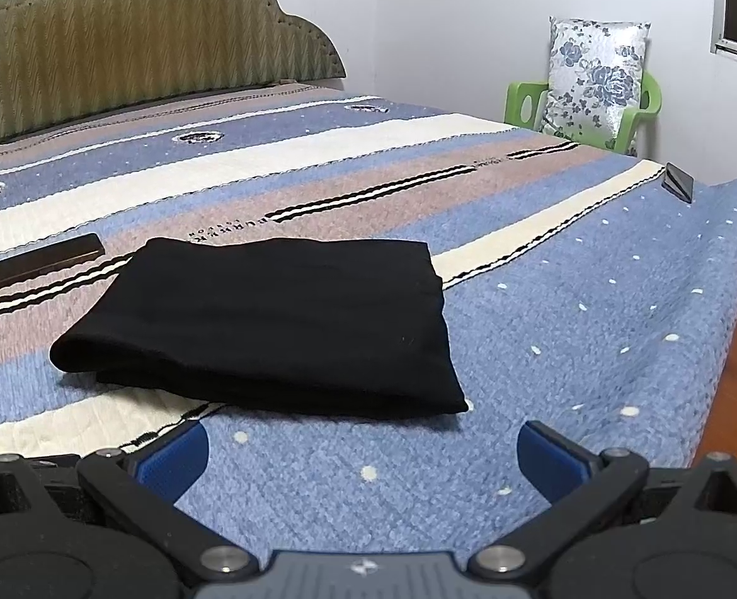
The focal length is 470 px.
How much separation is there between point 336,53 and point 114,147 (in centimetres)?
150.5

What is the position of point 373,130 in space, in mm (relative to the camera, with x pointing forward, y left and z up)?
(1063, -13, 402)

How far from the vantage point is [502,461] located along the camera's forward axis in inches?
9.81

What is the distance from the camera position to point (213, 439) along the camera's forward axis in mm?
256

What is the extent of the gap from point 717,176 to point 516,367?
164.2cm

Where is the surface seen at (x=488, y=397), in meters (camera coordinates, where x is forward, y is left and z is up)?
(0.298, -0.080, -0.064)

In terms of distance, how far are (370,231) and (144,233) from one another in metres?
0.279

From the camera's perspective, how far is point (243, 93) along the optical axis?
5.644 ft

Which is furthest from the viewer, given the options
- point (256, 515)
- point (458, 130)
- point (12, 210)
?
point (458, 130)

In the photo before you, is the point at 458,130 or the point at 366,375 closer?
the point at 366,375

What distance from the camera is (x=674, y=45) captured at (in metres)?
1.282

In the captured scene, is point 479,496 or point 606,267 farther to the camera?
point 606,267

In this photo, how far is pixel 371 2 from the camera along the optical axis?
215.3 cm

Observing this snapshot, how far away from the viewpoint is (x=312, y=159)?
82.7 cm

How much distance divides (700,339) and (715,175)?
1606 millimetres

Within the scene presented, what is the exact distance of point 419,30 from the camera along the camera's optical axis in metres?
2.070

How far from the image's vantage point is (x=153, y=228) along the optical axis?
539 millimetres

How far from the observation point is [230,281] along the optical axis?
387 millimetres

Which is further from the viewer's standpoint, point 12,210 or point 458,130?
point 458,130

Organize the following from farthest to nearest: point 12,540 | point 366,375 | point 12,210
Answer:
point 12,210 > point 366,375 > point 12,540

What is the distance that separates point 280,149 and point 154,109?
907 millimetres

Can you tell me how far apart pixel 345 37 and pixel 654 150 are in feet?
5.178

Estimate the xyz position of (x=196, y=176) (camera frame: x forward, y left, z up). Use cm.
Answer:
(73.7, 29.1, 21.0)
